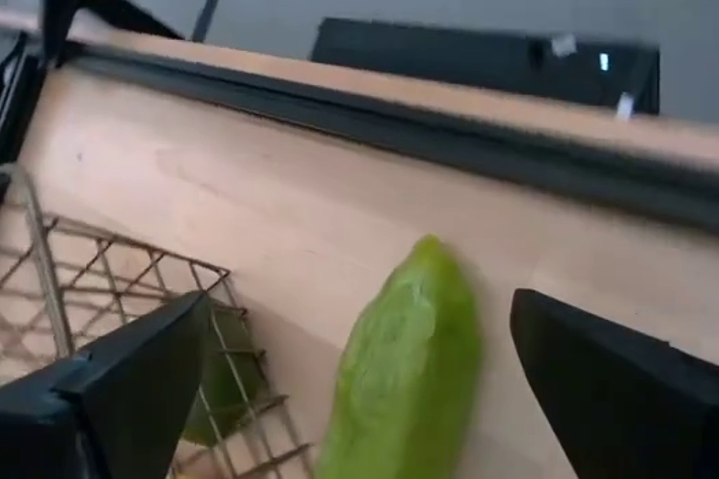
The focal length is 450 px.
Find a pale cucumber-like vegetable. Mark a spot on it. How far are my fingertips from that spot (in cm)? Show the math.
Where the fingertips would meet: at (372, 308), depth ≈ 10.9 cm
Pale cucumber-like vegetable: at (409, 363), depth ≈ 16.2 cm
Forward = object depth − fingertip depth = 16.2 − 10.9 = 5.3 cm
Right of the fingertips ≈ 1.9 cm
Down from the fingertips ≈ 2.9 cm
Distance = √(forward² + right² + down²) = √(5.3² + 1.9² + 2.9²) = 6.3 cm
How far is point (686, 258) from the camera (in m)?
0.164
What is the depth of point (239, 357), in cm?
24.2
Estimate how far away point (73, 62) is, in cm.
41.0
